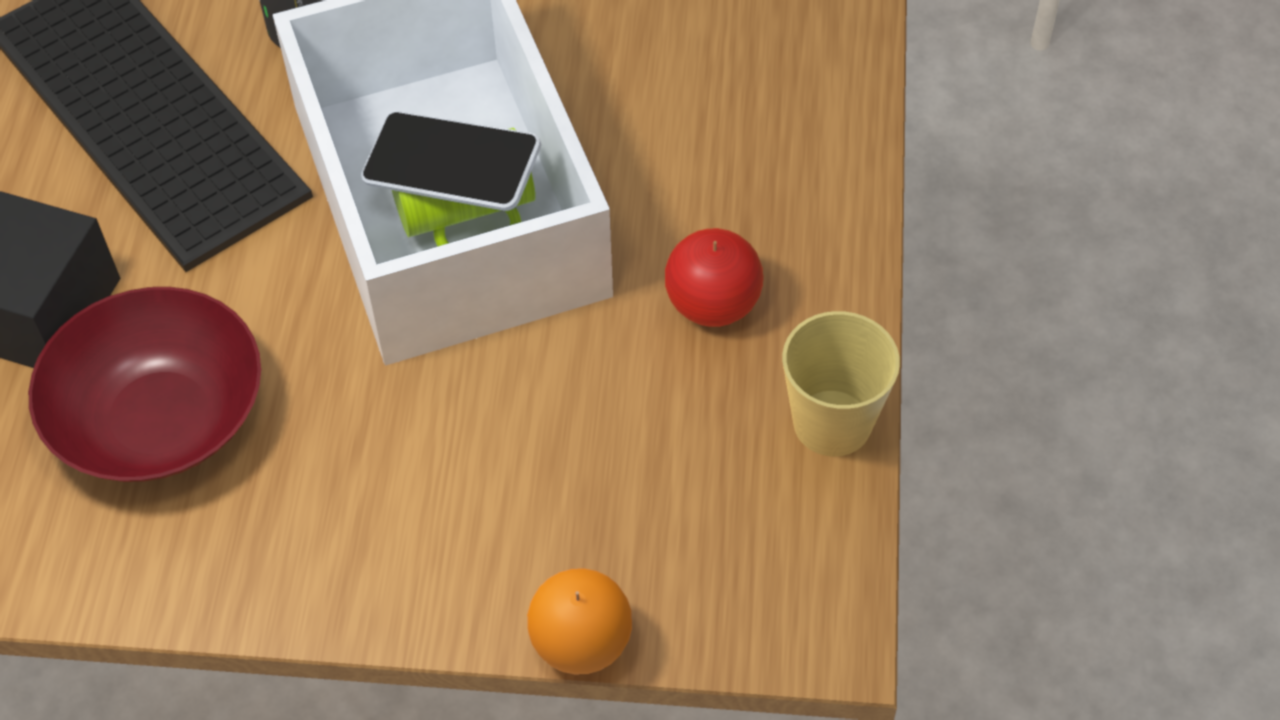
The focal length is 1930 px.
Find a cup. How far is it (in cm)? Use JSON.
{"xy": [838, 376], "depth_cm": 155.8}
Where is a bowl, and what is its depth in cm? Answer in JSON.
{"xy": [144, 384], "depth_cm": 158.3}
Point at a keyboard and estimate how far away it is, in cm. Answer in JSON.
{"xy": [152, 122], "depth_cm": 172.2}
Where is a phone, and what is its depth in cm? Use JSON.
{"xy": [452, 160], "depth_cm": 157.5}
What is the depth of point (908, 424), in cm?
253.2
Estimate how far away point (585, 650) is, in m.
1.390
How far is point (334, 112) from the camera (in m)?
1.745
